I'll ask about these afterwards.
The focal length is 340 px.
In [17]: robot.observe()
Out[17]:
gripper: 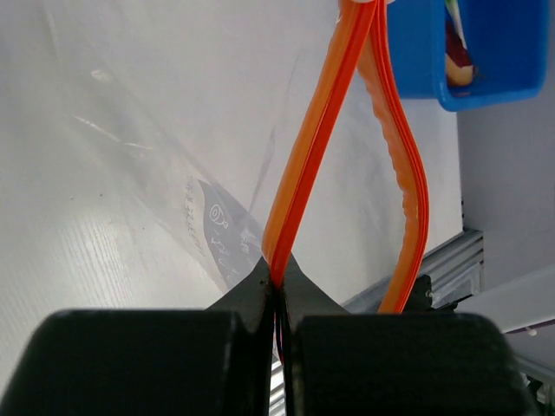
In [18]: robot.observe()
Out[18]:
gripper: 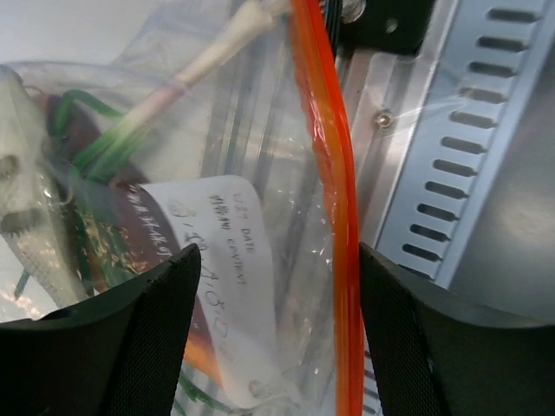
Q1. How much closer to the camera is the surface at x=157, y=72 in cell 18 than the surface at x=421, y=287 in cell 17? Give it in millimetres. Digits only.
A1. 423

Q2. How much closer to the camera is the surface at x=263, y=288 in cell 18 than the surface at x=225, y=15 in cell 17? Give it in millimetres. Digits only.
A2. 233

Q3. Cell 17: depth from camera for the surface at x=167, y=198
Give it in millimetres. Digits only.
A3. 376

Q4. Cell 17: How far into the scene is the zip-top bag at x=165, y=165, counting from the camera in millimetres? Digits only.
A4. 371

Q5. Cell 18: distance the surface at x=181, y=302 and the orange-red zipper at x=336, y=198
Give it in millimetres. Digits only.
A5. 68

